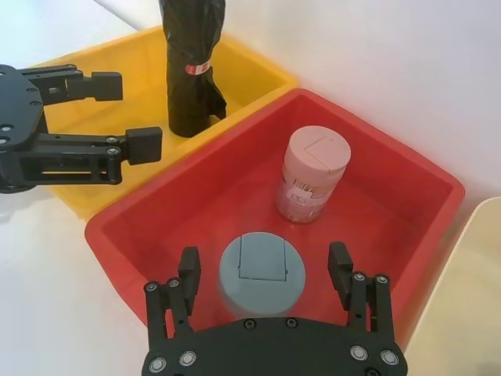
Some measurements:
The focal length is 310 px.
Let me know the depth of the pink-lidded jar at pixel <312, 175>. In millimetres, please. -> 234
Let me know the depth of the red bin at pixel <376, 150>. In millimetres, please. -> 285
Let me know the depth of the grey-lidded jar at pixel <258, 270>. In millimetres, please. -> 172
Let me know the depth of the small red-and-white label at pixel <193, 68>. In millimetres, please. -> 273
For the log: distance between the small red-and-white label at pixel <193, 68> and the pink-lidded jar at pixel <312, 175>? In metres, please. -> 0.143
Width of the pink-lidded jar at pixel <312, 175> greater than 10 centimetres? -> no
